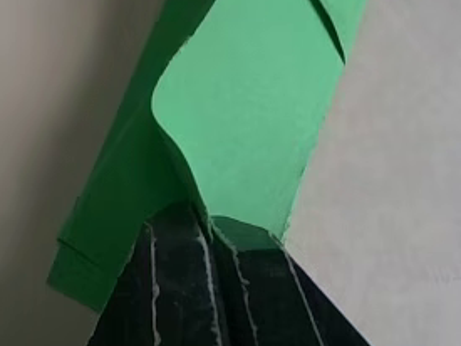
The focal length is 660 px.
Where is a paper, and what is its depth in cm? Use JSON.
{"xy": [243, 88], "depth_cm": 12.0}
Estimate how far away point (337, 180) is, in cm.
12.7
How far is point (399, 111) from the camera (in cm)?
14.7
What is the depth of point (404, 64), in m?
0.158
